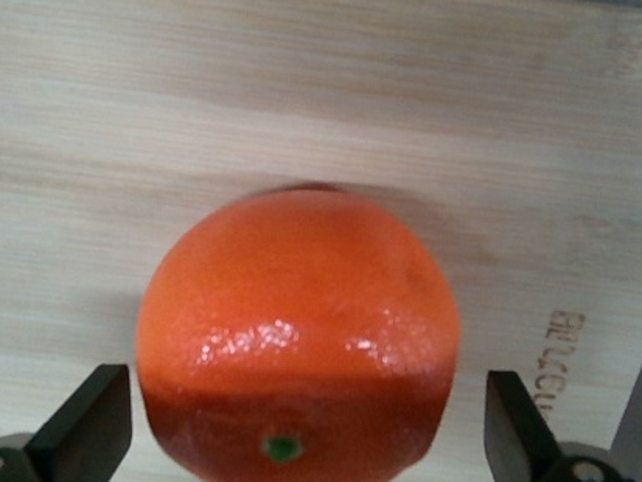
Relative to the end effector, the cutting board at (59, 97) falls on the left.
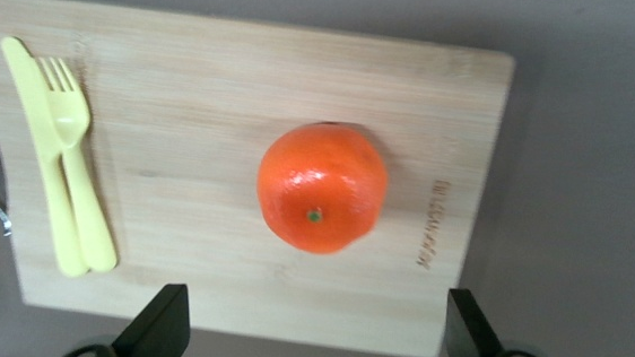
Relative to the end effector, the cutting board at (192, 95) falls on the left.
